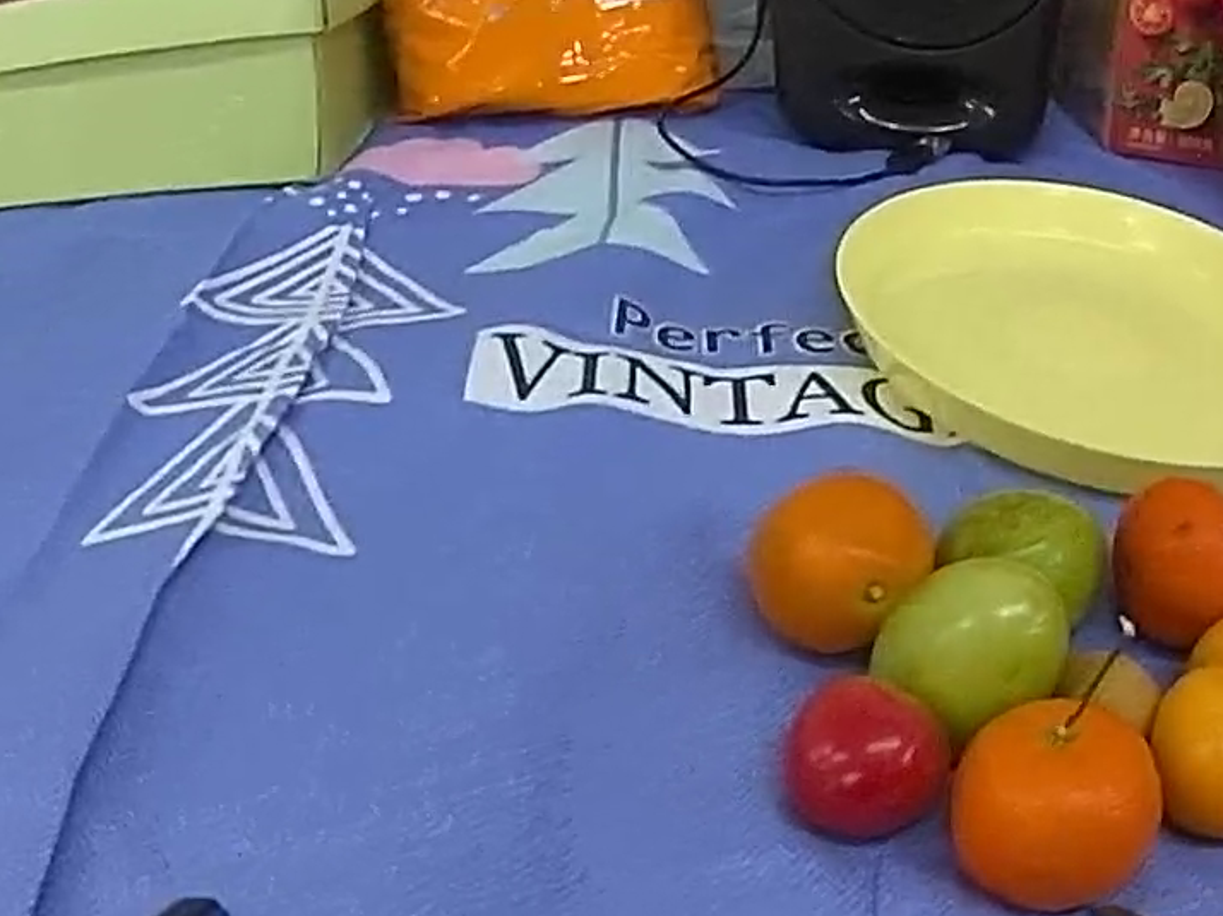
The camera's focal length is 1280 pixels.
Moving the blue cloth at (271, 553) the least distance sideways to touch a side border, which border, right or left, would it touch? Left
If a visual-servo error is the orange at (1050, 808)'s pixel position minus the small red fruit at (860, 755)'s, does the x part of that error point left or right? Right
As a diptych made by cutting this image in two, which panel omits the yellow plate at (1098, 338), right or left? Left
